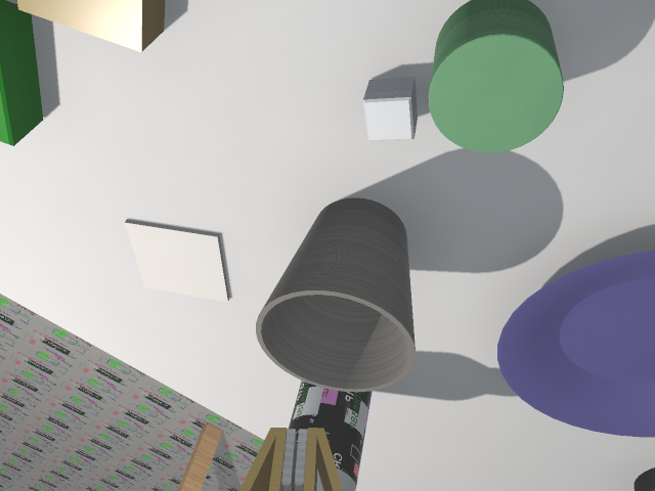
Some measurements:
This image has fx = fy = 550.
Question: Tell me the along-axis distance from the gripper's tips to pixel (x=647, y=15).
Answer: Roughly 152mm.

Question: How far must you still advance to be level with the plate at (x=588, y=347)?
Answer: Roughly 190mm.

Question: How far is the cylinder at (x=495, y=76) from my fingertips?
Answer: Roughly 156mm.

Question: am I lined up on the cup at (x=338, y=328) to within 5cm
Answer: No.

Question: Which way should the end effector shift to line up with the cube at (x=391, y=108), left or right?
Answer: Right.

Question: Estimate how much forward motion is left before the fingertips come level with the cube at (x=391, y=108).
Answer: Roughly 158mm.

